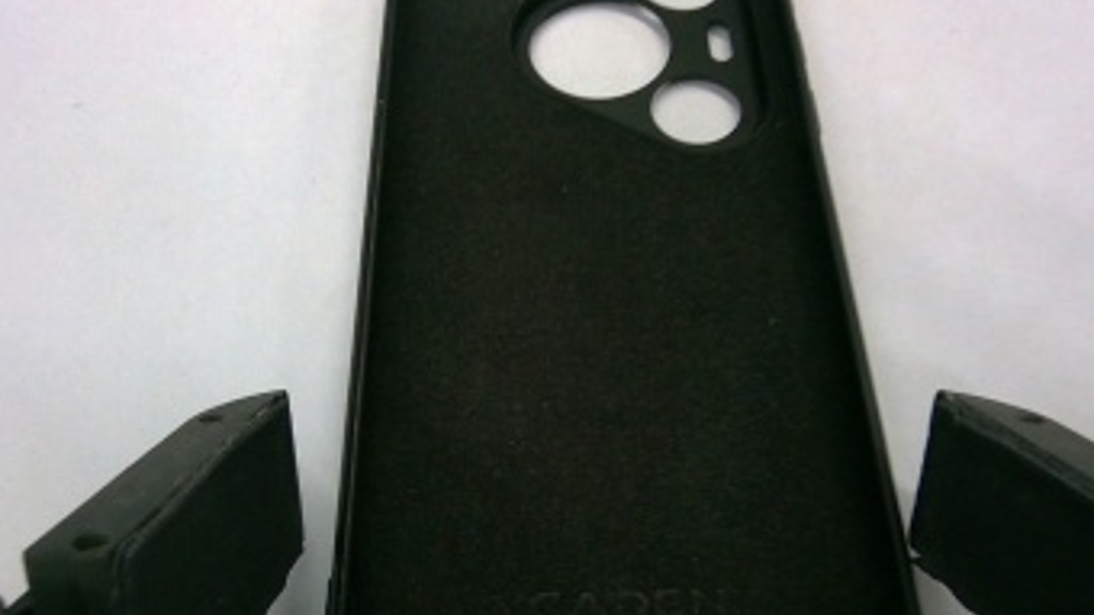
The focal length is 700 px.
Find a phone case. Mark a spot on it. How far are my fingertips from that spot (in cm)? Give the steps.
Where the fingertips would meet: pixel (597, 416), depth ≈ 11.2 cm
Phone case: pixel (619, 391), depth ≈ 11.5 cm
Ahead = object depth − fingertip depth = 11.5 − 11.2 = 0.3 cm
Right of the fingertips ≈ 0.4 cm
Down from the fingertips ≈ -0.4 cm
Total distance = √(ahead² + right² + down²) = √(0.3² + 0.4² + (-0.4)²) = 0.6 cm
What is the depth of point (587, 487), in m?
0.11
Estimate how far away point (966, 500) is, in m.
0.08
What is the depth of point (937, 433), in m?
0.08
